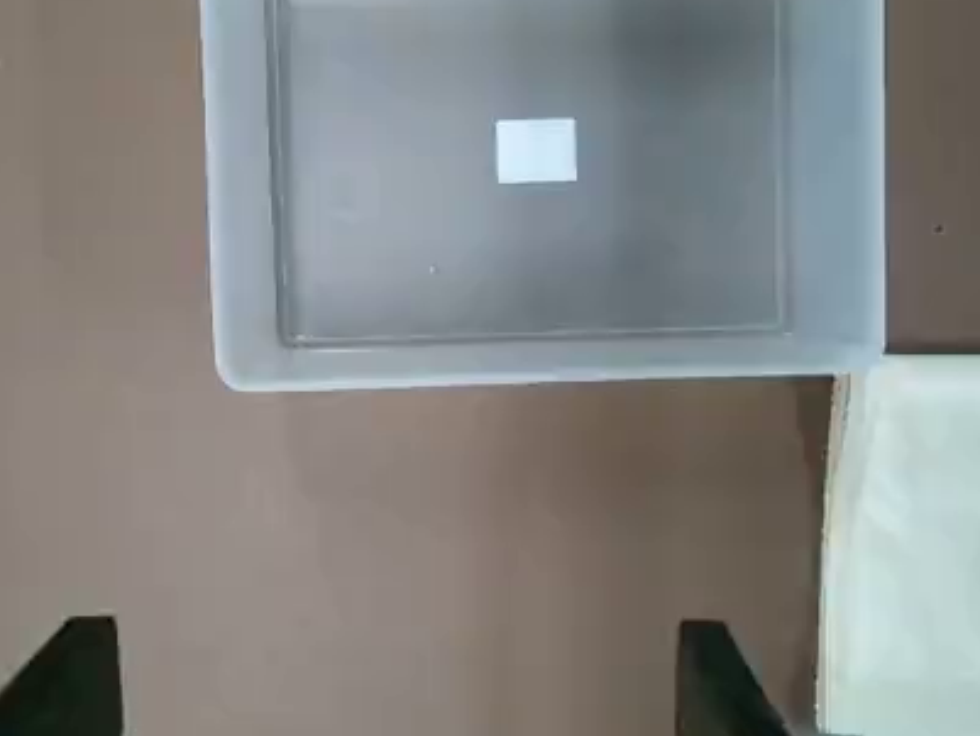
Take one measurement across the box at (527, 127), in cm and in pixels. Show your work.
True span: about 32.5 cm
Opposite edges: (205, 137), (884, 117)
Span in the image = sqrt((884 - 205)^2 + (137 - 117)^2) = 679 px
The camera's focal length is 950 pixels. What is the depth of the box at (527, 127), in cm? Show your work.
Depth = focal length * true span / span in the image = 950 * 32.5 / 679 = 45.5 cm
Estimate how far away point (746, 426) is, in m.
0.558
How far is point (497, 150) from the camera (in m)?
0.551
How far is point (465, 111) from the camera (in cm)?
55.0
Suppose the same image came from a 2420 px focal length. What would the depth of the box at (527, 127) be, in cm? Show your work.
Depth = focal length * true span / span in the image = 2420 * 32.5 / 679 = 115.8 cm
